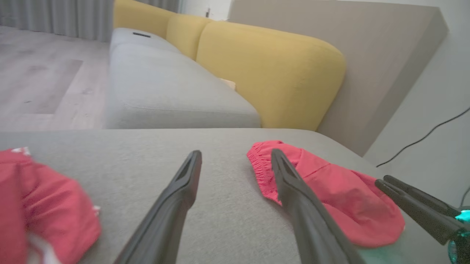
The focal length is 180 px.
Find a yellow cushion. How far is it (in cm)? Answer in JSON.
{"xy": [284, 67], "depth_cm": 73.2}
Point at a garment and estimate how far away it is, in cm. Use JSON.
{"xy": [364, 212], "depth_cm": 27.8}
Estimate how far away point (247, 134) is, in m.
0.464
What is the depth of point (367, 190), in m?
0.283
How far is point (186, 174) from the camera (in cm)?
8.6
